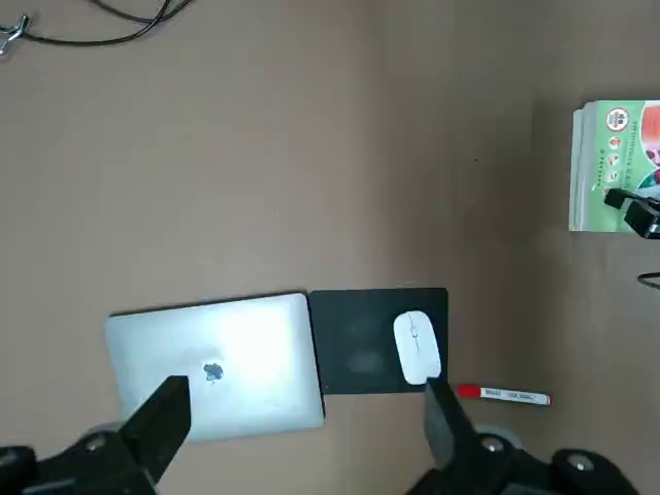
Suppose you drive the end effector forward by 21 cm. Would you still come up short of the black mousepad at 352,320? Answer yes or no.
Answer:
Yes.
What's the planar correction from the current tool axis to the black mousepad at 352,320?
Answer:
Right: 3.1 cm, then down: 10.5 cm.
